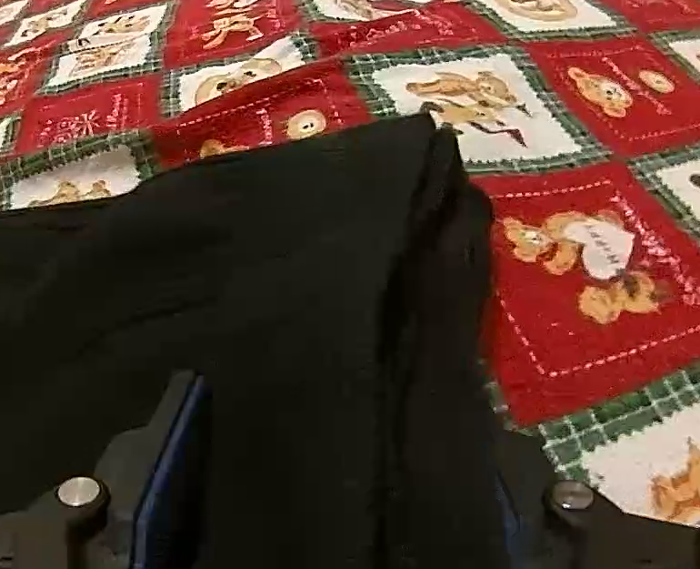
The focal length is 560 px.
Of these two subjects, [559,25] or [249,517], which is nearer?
[249,517]

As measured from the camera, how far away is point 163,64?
0.325 m

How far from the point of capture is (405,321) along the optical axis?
136 mm

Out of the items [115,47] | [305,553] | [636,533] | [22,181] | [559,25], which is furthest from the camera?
[115,47]

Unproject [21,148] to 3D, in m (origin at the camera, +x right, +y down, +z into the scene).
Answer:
(-0.190, -0.076, 0.277)

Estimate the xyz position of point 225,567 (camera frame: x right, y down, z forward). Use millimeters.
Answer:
(-25, 59, 103)

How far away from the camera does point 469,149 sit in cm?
21.1

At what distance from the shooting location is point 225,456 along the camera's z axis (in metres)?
0.120

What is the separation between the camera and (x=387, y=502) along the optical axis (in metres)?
0.108

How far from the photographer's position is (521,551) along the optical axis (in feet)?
0.227

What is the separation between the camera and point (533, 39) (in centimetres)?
27.1

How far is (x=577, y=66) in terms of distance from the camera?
0.856 ft

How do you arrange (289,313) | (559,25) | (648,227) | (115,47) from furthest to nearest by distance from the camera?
(115,47) > (559,25) > (648,227) > (289,313)

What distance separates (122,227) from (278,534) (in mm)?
100

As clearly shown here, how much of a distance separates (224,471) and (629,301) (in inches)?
5.02

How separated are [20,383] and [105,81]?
0.247m

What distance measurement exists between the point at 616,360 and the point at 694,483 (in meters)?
0.043

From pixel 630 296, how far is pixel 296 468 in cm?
11.5

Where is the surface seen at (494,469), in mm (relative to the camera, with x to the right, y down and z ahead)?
(23, 30, 85)

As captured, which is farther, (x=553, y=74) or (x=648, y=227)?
(x=553, y=74)

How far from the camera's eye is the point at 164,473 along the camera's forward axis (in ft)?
0.264

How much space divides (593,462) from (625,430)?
0.014m

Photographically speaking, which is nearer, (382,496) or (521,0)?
(382,496)
